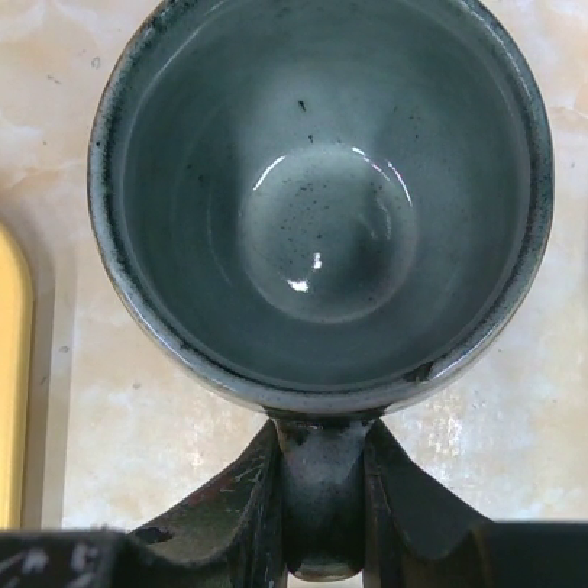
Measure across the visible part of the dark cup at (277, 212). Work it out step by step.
Physical size ≈ 8.2 cm
Edges: (91, 212), (551, 212)
Size in pixels = 551 - 91 = 460 px
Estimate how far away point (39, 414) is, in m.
0.184
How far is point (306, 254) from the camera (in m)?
0.134
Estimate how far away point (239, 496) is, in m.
0.094
